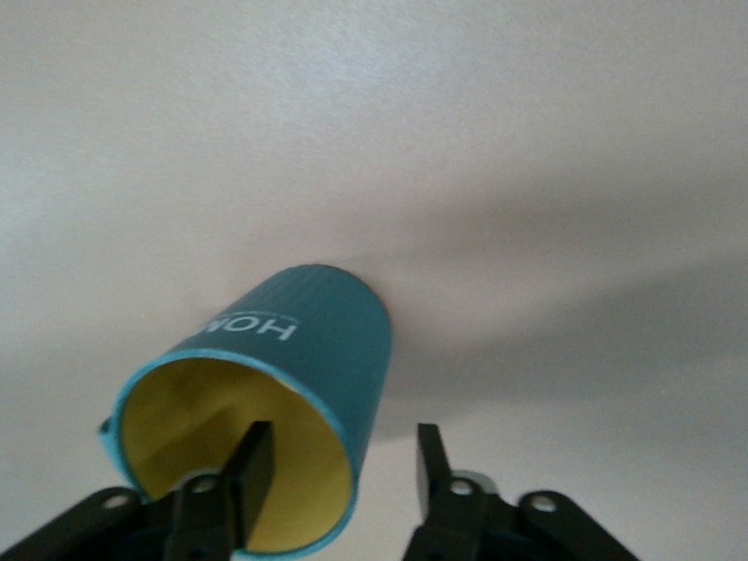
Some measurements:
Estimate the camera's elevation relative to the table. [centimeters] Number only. 20.0
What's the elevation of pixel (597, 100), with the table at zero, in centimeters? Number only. 0.0
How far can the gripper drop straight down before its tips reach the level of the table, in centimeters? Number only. 6.8
